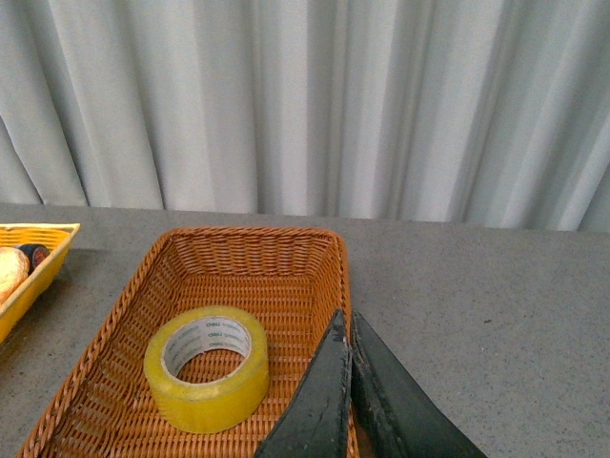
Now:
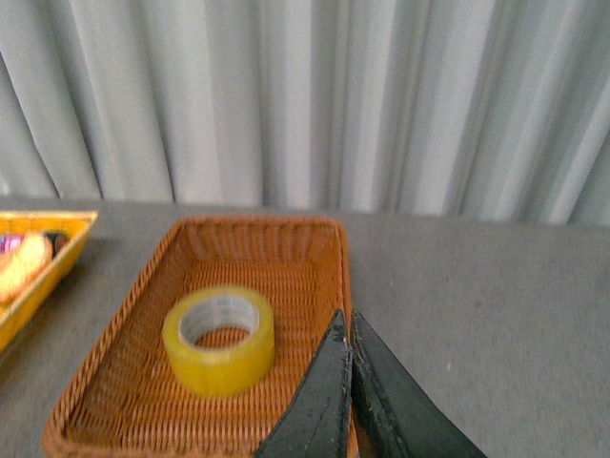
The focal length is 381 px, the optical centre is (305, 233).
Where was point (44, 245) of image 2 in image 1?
[19, 260]
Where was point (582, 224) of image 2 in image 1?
[593, 231]
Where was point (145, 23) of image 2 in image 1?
[130, 20]
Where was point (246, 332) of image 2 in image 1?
[237, 357]
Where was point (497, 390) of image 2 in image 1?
[512, 420]
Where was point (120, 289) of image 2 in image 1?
[103, 306]
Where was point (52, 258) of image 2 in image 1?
[29, 273]
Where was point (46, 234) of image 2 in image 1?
[23, 246]
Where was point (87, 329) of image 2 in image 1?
[65, 352]
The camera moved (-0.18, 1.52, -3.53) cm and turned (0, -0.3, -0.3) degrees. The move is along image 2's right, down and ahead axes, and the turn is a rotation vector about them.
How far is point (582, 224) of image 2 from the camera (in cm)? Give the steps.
Match in image 1: (593, 231)
Lens distortion: small
Corrected for the turn = (593, 231) rotated by (0, 0.3, 0.3) degrees = (596, 233)
Disparity in x = 596 - 582 = 14 px
Pixels from centre = 596 - 305 = 291 px
Depth = (focal length × move right - pixels from centre × move ahead) / disparity = (381 × (-0.18) - 291 × (-3.53)) / 14 = (-68.58 - (-1027.23)) / 14 = 958.65 / 14 = 68.5 cm
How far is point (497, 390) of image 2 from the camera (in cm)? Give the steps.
Match in image 1: (512, 420)
Lens distortion: small
Corrected for the turn = (512, 420) rotated by (0, 0.3, 0.3) degrees = (514, 422)
Disparity in y = 422 - 390 = 32 px
Pixels from centre = 422 - 233 = 189 px
Depth = (focal length × move down - pixels from centre × move ahead) / disparity = (381 × 1.52 - 189 × (-3.53)) / 32 = (579.12 - (-667.17)) / 32 = 1246.29 / 32 = 38.9 cm
